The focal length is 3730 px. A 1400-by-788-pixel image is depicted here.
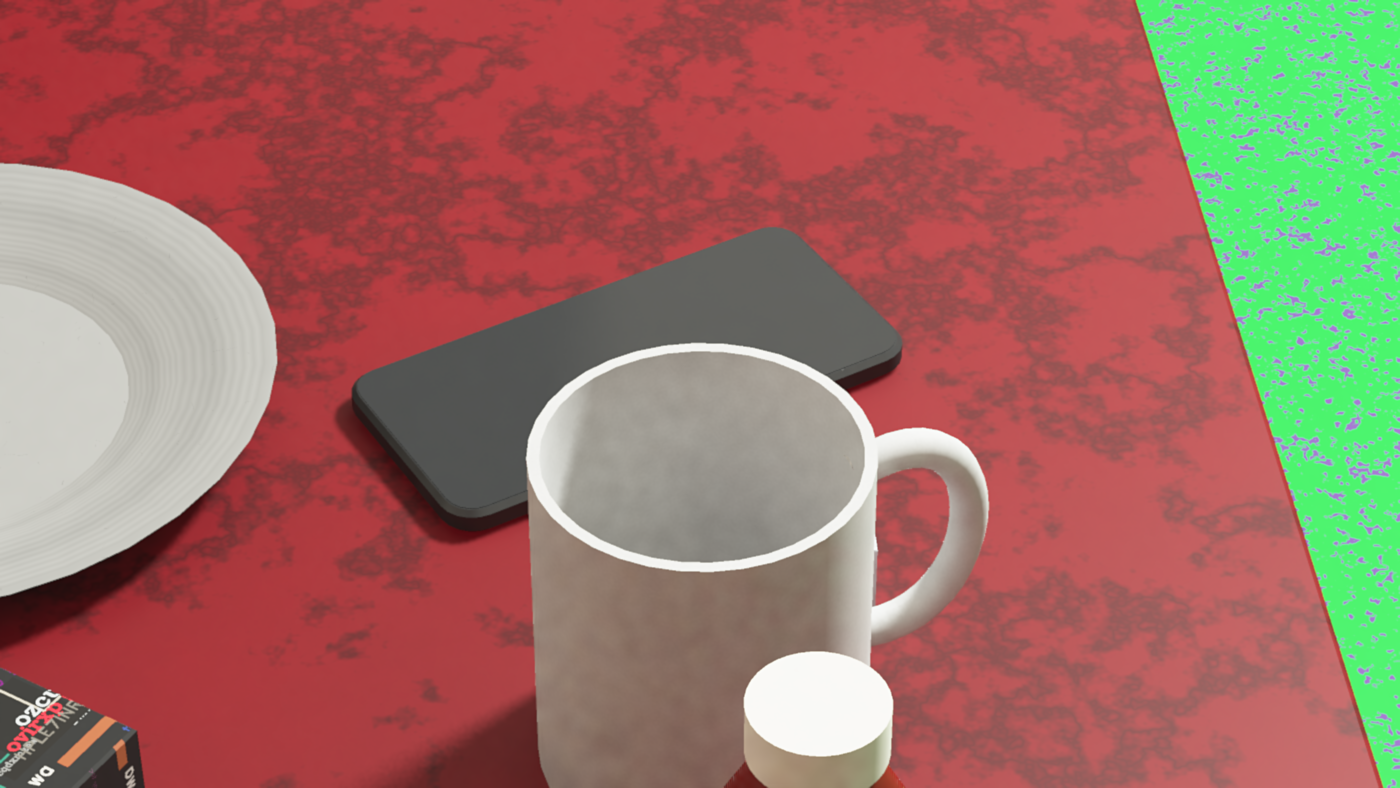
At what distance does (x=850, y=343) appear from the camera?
1092 mm

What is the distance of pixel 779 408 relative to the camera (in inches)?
37.41

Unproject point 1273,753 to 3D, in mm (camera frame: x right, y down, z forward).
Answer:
(150, 94, 973)

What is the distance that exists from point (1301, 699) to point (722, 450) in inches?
6.65

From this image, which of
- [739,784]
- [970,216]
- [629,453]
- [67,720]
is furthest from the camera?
[970,216]

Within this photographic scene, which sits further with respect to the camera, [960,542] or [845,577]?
[960,542]

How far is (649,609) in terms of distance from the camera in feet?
2.924

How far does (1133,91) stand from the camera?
3.954 ft

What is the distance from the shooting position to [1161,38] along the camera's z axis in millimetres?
2582

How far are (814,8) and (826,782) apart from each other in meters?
0.537

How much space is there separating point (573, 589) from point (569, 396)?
0.055 m

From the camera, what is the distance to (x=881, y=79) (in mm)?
1211

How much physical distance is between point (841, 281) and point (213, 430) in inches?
7.67

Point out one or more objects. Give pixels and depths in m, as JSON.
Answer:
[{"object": "mug", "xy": [709, 496], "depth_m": 0.976}]

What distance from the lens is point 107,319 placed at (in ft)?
3.629

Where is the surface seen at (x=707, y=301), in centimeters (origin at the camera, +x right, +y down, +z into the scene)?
(0.2, -2.7, 110.7)

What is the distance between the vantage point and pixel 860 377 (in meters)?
1.087

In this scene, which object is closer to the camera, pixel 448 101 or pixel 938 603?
pixel 938 603
